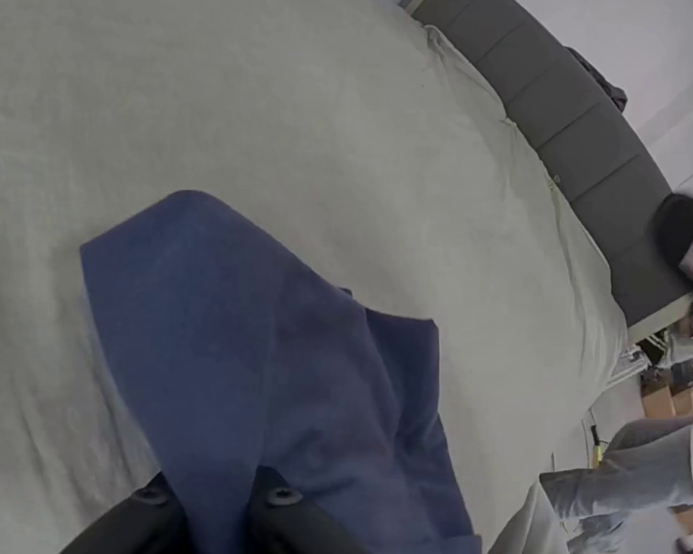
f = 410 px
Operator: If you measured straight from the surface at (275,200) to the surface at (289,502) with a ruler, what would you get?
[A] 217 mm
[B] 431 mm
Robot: A
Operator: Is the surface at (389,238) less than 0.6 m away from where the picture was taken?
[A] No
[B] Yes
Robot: B
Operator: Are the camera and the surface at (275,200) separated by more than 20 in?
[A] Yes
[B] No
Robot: B
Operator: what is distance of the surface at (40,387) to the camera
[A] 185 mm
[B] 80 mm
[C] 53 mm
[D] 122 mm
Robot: D
